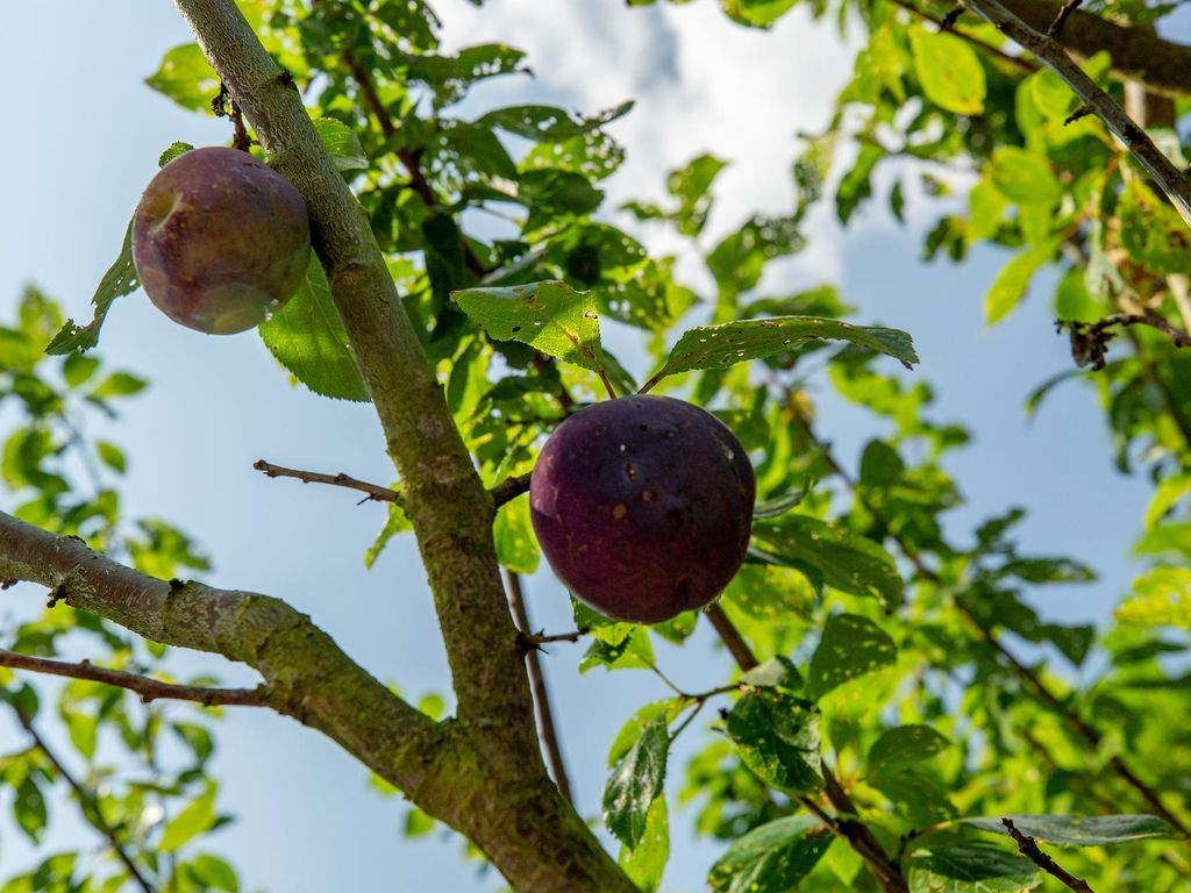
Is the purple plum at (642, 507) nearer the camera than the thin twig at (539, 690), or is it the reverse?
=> The purple plum is nearer the lens.
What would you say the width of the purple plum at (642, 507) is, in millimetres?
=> Around 42 mm, I'd say.
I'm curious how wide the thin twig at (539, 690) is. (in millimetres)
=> Just about 4 mm.
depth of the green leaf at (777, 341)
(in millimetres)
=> That's 304 mm.
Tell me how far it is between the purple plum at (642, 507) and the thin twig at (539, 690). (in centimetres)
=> I'd say 17 cm.
